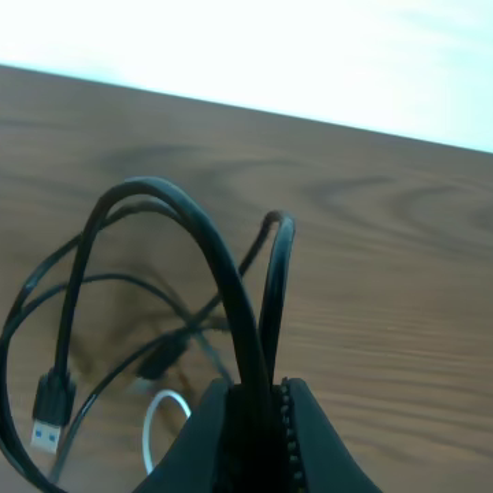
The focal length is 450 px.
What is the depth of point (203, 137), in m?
0.450
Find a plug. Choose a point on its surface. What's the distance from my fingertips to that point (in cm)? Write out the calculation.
Where the fingertips would meet: at (255, 404), depth ≈ 9.5 cm
Plug: at (56, 389), depth ≈ 31.1 cm
Ahead = object depth - fingertip depth = 31.1 - 9.5 = 21.6 cm
Right of the fingertips ≈ -14.1 cm
Down from the fingertips ≈ 6.7 cm
Total distance = √(ahead² + right² + down²) = √(21.6² + (-14.1)² + 6.7²) = 26.7 cm
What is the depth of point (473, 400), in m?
0.397
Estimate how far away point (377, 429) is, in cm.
36.2
